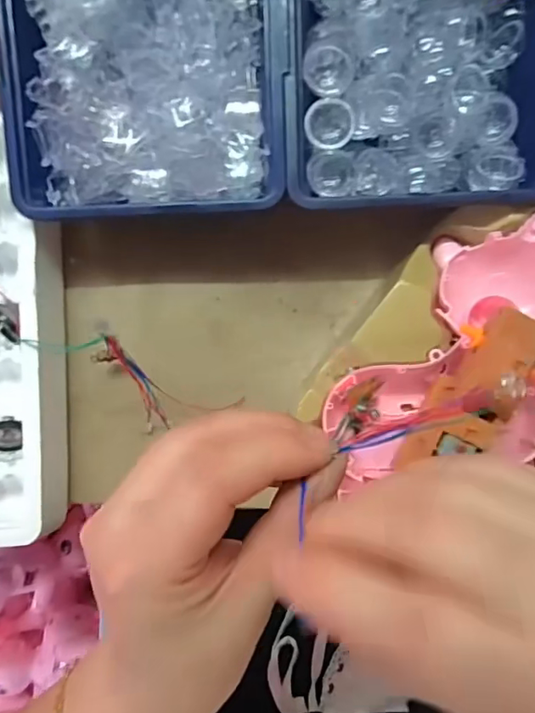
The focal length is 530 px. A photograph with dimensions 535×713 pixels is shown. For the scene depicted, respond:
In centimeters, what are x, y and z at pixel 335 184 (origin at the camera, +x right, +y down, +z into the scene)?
(3.7, -9.0, 28.7)

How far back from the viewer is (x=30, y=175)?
291 mm

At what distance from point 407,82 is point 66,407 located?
10.40 inches

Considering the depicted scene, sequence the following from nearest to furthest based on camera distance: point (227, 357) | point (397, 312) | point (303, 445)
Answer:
point (303, 445) < point (397, 312) < point (227, 357)

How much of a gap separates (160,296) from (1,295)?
8.8 centimetres

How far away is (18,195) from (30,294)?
0.051 meters

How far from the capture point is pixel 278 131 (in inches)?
10.86

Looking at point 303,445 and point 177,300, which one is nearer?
point 303,445

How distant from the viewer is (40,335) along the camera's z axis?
300mm

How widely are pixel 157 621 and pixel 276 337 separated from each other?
203 mm

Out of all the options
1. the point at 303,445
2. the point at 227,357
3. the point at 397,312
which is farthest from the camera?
the point at 227,357

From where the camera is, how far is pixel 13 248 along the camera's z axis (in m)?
0.307

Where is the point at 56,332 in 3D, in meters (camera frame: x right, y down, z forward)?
(-0.124, -0.013, 0.320)

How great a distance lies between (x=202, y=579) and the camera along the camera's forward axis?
154 mm

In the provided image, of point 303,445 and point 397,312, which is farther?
point 397,312

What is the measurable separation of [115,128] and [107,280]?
9.2cm

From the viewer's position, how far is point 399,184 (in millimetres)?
284

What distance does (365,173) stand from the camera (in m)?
0.287

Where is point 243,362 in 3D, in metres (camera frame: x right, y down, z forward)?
(-0.014, 0.005, 0.330)

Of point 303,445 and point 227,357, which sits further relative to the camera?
point 227,357

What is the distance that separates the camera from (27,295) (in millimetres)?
300

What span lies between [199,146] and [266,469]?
0.664 feet

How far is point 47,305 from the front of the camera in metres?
0.311
